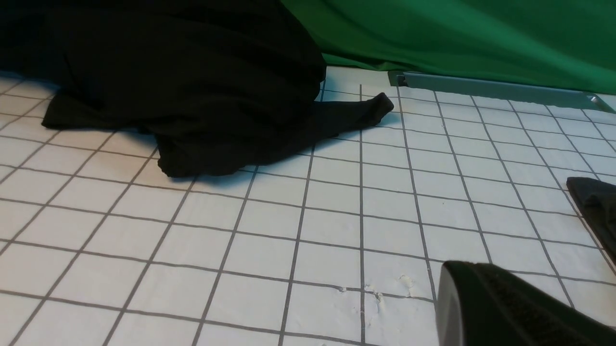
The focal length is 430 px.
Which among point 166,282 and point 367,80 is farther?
point 367,80

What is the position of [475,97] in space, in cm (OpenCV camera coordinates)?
(21.7, -10.6, 57.0)

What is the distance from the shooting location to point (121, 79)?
0.384 meters

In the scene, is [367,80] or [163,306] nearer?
[163,306]

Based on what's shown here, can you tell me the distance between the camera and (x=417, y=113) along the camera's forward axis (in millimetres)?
516

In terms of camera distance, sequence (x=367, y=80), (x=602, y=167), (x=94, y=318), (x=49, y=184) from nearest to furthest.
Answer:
(x=94, y=318) < (x=49, y=184) < (x=602, y=167) < (x=367, y=80)

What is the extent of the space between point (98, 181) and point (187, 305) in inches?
5.95

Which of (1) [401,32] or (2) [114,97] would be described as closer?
(2) [114,97]

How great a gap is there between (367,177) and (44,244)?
257mm

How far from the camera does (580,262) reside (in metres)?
0.329

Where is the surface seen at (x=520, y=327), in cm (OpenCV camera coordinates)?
(3.7, 2.6, 7.6)

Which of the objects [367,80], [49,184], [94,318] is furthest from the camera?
[367,80]

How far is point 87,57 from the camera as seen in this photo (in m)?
0.390

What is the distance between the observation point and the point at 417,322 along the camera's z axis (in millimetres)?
271

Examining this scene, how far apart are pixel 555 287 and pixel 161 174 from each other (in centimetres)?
31.6

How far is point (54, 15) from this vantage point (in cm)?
39.7

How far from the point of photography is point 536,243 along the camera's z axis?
343mm

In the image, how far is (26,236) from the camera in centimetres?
29.9

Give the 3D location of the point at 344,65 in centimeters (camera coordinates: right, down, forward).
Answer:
(5.0, -16.1, 61.9)

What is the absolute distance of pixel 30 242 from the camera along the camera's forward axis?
294 millimetres

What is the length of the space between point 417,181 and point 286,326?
19.7cm

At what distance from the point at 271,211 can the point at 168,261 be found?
0.288 feet

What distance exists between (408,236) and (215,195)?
6.18 inches
